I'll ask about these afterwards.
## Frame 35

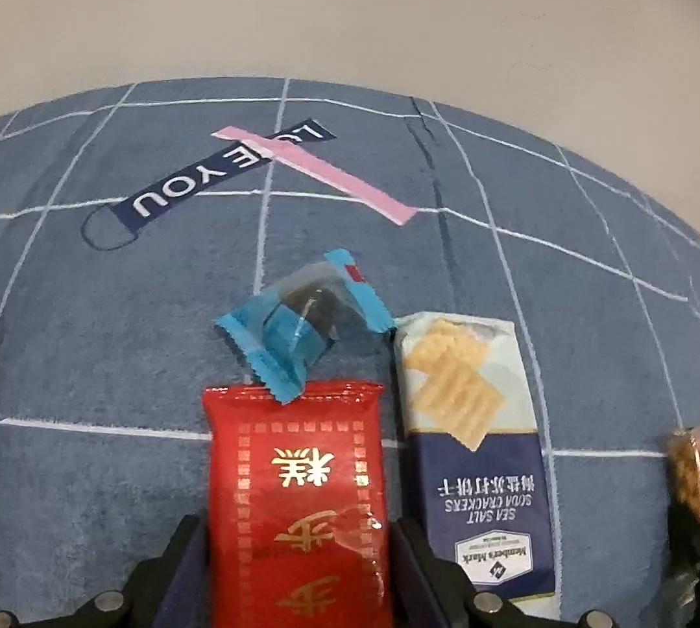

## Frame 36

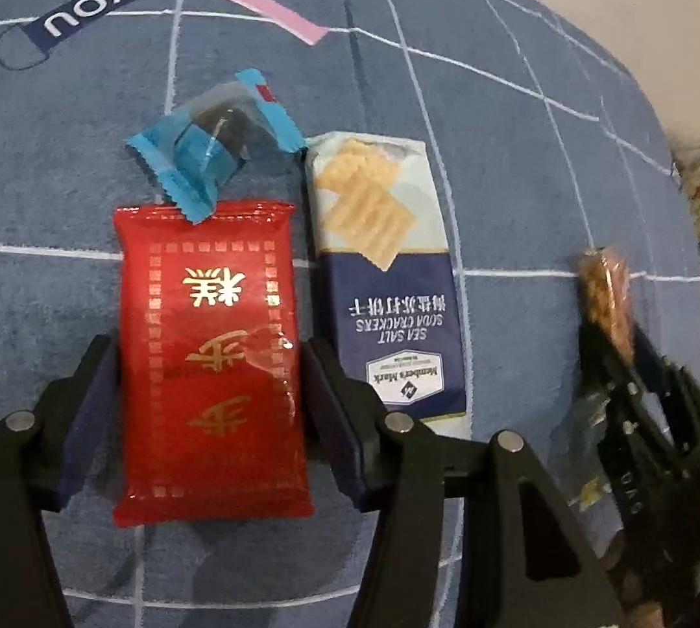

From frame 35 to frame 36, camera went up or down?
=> down
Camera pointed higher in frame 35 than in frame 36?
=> yes
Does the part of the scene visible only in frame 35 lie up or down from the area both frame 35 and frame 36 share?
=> up
